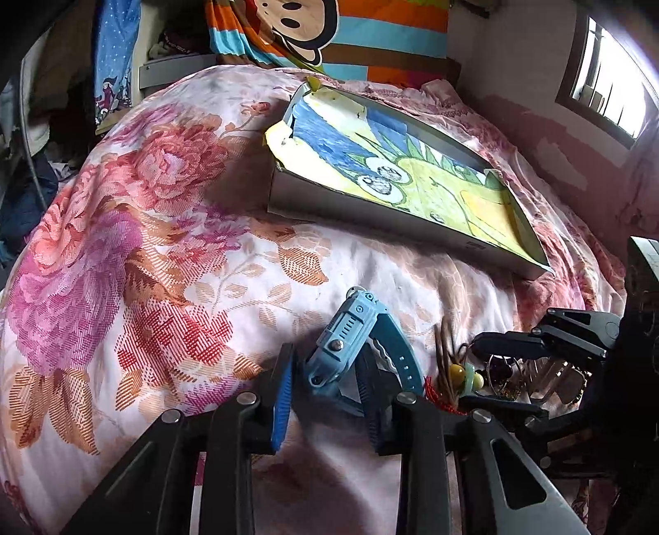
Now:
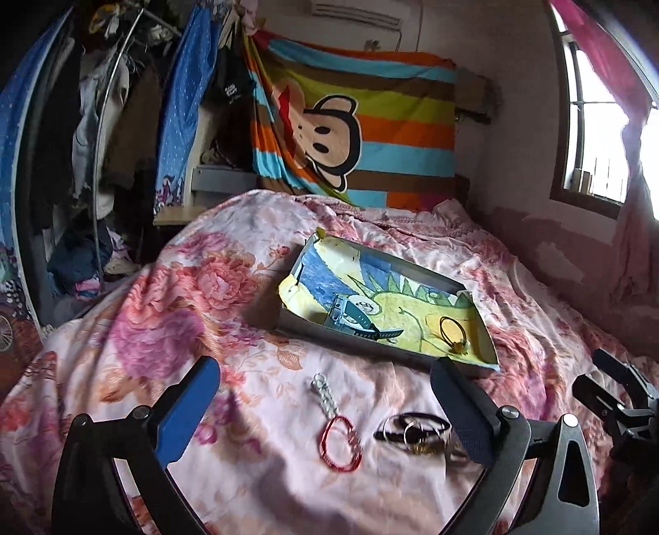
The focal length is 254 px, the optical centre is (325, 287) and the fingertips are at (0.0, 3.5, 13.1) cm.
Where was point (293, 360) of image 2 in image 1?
[310, 266]
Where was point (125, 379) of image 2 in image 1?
[35, 386]
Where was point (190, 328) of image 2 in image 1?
[117, 244]
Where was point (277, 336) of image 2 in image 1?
[271, 224]
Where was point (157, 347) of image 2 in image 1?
[74, 296]
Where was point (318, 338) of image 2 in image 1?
[340, 218]
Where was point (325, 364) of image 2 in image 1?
[361, 264]
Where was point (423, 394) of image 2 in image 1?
[490, 302]
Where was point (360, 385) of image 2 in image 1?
[422, 298]
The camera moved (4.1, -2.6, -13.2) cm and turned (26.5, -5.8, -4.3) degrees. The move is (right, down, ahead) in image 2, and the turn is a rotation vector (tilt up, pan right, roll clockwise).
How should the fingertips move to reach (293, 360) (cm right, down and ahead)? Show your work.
In image 1: (310, 266)
Lens distortion: small
Corrected for the turn = (310, 266) rotated by (-26.5, 5.8, 4.3) degrees = (333, 388)
Disparity in x = 333 − 293 = 40 px
Pixels from centre = 333 − 325 = 8 px
Depth = (focal length × move right − pixels from centre × move ahead) ÷ disparity = (254 × 4.1 − 8 × (-13.2)) ÷ 40 = (1041.4 − (-105.6)) ÷ 40 = 1147 ÷ 40 = 28.7 cm
Right of the camera ≈ -3.8 cm
Down from the camera ≈ 8.7 cm
From the fingertips = (right, down, depth) − fingertips = (-3.8, 8.7, 28.7) − (0.0, 3.5, 13.1) = (-3.8, 5.2, 15.6) cm
Between the fingers? no
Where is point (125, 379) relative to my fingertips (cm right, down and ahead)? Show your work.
In image 1: (35, 386)
Lens distortion: large, but it has little effect on this depth
Corrected for the turn = (35, 386) rotated by (-26.5, 5.8, 4.3) degrees = (-1, 509)
Disparity in y = 509 − 379 = 130 px
Pixels from centre = 509 − 287 = 222 px
Depth = (focal length × move down − pixels from centre × move ahead) ÷ disparity = (254 × (-2.6) − 222 × (-13.2)) ÷ 130 = (-660.4 − (-2930.4)) ÷ 130 = 2270 ÷ 130 = 17.5 cm
Right of the camera ≈ -19.2 cm
Down from the camera ≈ 8.9 cm
From the fingertips = (right, down, depth) − fingertips = (-19.2, 8.9, 17.5) − (0.0, 3.5, 13.1) = (-19.2, 5.4, 4.4) cm
Between the fingers? no
